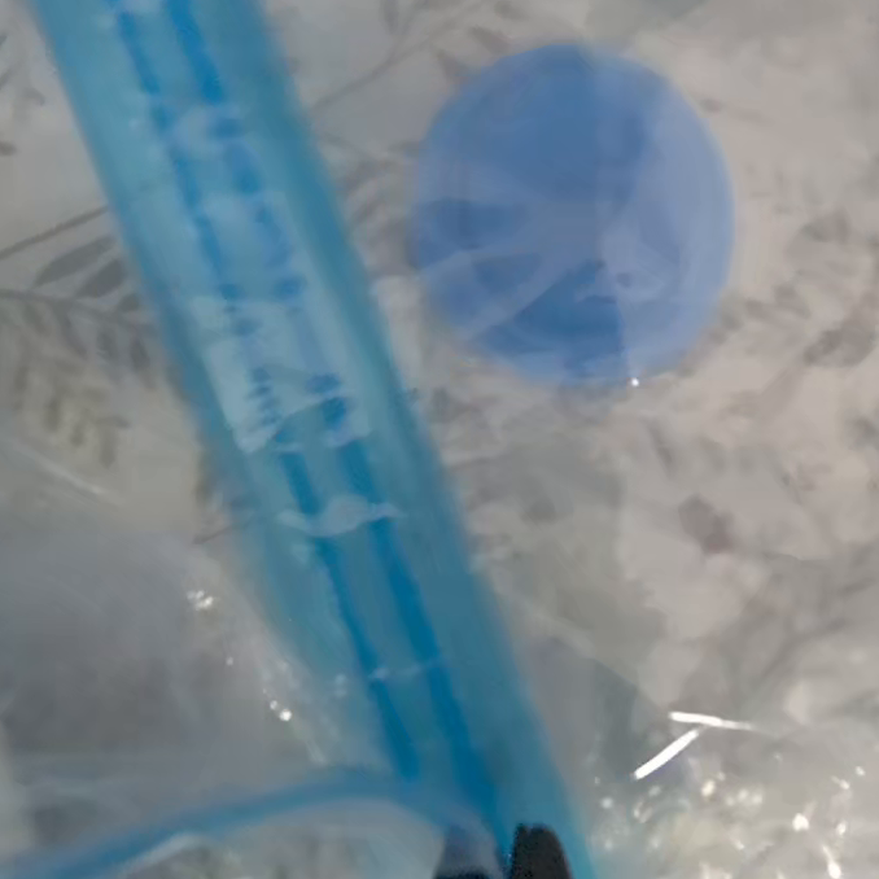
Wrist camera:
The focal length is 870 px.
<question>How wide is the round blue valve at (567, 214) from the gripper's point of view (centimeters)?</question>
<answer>It's about 5.6 cm across.</answer>
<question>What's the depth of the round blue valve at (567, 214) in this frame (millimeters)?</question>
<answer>151 mm, roughly.</answer>
